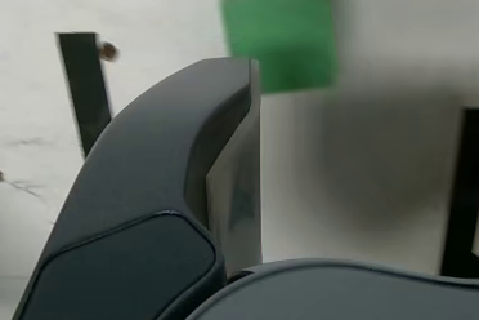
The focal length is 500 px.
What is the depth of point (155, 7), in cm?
22.8
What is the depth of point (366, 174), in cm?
25.8
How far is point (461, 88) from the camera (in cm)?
23.4
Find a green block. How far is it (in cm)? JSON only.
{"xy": [277, 17], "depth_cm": 18.5}
